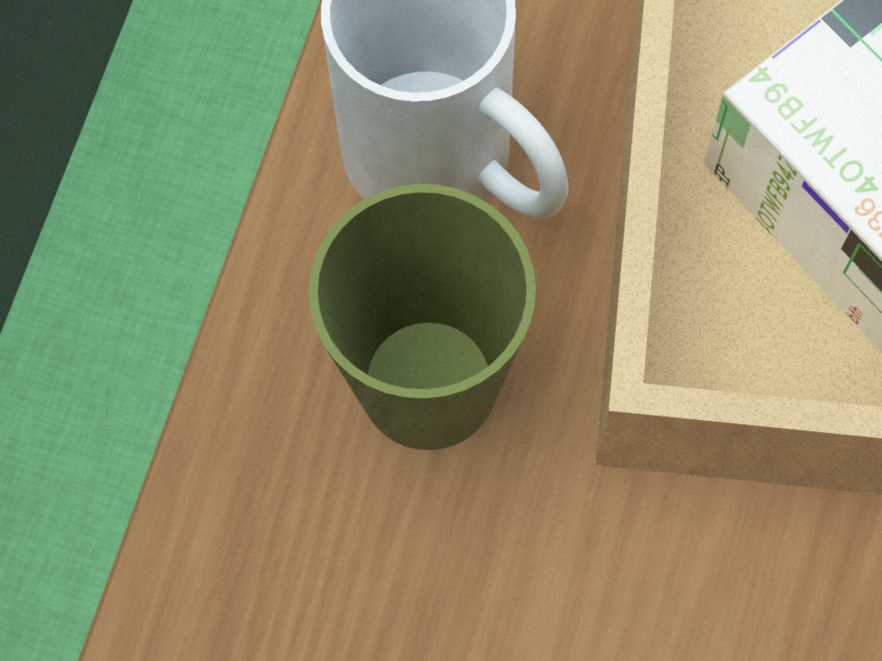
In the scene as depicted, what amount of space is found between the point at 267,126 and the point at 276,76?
0.044 m

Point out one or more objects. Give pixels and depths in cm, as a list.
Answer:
- cup (423, 309): 74.8 cm

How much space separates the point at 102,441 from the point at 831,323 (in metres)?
0.835

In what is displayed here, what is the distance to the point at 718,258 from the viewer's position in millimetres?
767

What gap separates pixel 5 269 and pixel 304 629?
2.684 ft

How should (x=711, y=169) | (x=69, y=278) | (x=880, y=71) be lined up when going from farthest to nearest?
(x=69, y=278)
(x=711, y=169)
(x=880, y=71)

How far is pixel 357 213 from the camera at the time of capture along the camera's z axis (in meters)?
0.662

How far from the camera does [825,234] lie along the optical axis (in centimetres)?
72.5

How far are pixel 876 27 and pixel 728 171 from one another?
7.9 centimetres

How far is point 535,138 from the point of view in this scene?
0.684m

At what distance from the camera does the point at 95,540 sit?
1464 mm

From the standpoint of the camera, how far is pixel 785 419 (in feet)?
2.206

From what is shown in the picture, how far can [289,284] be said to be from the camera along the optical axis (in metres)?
0.769

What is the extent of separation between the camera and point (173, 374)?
1.503 meters

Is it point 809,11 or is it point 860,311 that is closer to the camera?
point 860,311

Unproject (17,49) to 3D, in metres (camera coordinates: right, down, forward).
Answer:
(-0.290, -0.193, 1.377)

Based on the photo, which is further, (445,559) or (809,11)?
(809,11)

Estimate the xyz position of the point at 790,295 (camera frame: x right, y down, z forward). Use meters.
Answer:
(0.133, -0.013, 0.762)
